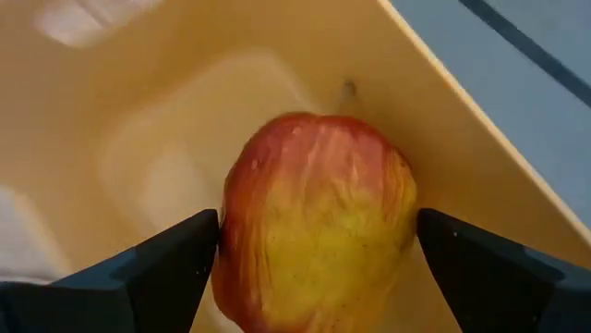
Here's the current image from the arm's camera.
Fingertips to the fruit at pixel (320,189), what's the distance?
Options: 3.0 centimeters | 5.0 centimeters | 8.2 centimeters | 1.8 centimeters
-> 1.8 centimeters
